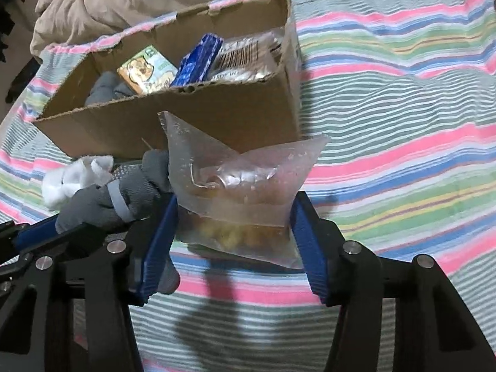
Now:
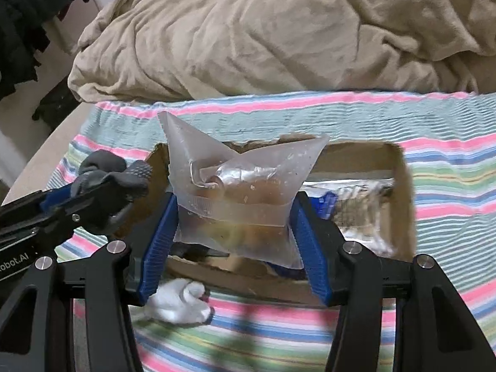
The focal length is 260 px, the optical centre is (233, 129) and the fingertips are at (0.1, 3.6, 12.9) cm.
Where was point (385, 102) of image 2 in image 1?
out of view
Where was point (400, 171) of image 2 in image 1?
[291, 17]
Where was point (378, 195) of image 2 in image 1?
[269, 48]
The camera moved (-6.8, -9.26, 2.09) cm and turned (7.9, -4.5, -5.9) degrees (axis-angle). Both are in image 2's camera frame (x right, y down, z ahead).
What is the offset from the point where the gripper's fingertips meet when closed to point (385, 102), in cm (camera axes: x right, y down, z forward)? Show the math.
In image 1: out of view, so can't triangulate
Depth by eye ≈ 29.4 cm
Right of the camera ≈ 19.7 cm
Down from the camera ≈ -3.5 cm
From the fingertips = (right, down, depth) - fingertips = (19.7, -3.5, 29.4) - (0.1, 3.6, 12.9) = (19.6, -7.1, 16.5) cm
Is that point where the fingertips would close? no
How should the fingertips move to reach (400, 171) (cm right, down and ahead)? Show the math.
In image 1: (291, 17)
Lens distortion: too large to triangulate
Depth by eye ≈ 18.1 cm
Right of the camera ≈ 13.8 cm
Down from the camera ≈ 3.4 cm
From the fingertips = (right, down, depth) - fingertips = (13.8, 3.4, 18.1) - (0.1, 3.6, 12.9) = (13.7, -0.2, 5.2) cm
Is that point where the fingertips would close? no
